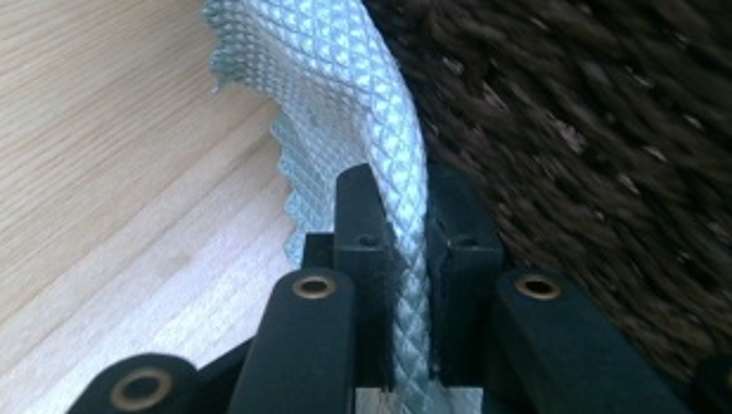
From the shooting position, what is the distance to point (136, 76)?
0.162m

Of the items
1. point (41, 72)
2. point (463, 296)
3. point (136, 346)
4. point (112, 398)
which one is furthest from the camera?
point (41, 72)

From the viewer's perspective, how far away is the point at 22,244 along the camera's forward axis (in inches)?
5.54

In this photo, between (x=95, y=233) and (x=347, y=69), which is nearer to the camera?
(x=347, y=69)

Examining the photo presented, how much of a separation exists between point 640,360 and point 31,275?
14.6cm

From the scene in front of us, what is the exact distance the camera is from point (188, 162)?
0.155 metres

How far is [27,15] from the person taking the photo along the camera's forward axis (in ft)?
0.540

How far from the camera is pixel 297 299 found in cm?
7.0

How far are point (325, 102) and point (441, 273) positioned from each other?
0.156 ft

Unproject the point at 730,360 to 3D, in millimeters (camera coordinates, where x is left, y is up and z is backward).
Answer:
(-43, -18, -63)

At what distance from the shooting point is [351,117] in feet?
0.328

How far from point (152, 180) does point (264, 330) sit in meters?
0.104

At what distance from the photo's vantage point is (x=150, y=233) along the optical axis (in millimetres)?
146

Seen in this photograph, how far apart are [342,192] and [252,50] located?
2.16 inches

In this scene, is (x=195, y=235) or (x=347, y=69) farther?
(x=195, y=235)

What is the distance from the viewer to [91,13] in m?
0.168

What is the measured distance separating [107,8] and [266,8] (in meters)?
0.107

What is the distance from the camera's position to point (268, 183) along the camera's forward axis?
0.509 feet

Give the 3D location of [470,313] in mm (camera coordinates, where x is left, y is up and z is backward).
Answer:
(-16, -16, -80)

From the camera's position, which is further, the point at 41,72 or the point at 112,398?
the point at 41,72

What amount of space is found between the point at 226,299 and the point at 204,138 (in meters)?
0.051

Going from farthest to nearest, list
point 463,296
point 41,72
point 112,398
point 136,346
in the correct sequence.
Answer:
point 41,72 → point 136,346 → point 463,296 → point 112,398

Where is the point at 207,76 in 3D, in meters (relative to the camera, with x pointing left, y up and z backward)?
(0.053, 0.043, -0.165)
